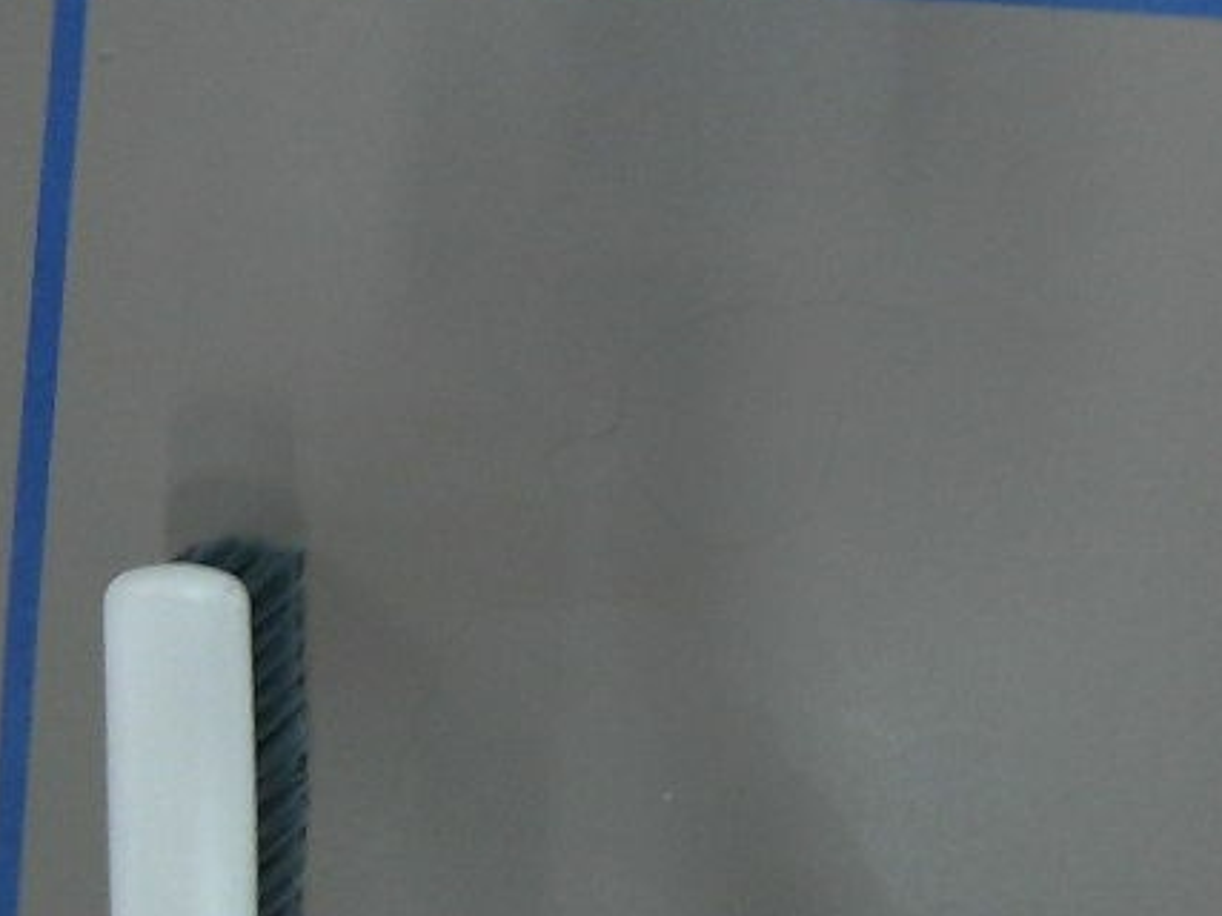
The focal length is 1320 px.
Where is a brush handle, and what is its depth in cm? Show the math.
Pixel: (176, 619)
Endpoints: (109, 857), (252, 854)
Span in the image = √((252 - 109)² + (857 - 854)²) = 143 px
Physical span ≈ 3.8 cm
Distance = focal length · physical span / span in the image = 1320 · 3.8 / 143 = 35.1 cm
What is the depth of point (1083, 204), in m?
0.362
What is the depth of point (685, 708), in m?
0.380
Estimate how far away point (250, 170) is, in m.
0.386
